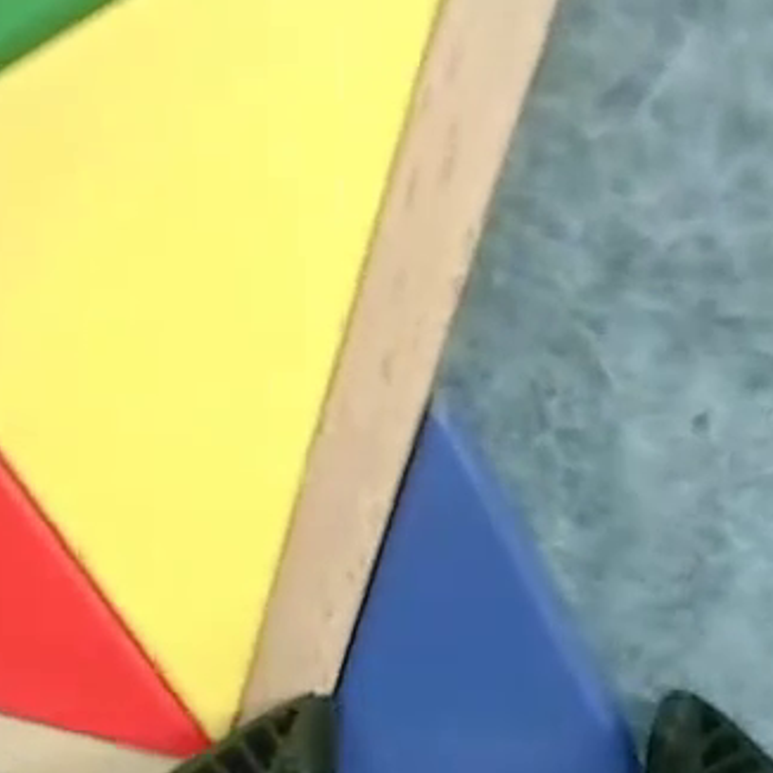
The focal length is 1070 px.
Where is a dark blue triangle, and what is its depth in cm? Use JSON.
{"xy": [461, 657], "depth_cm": 11.6}
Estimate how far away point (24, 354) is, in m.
0.099
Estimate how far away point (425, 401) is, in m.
0.107
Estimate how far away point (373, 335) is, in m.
0.098
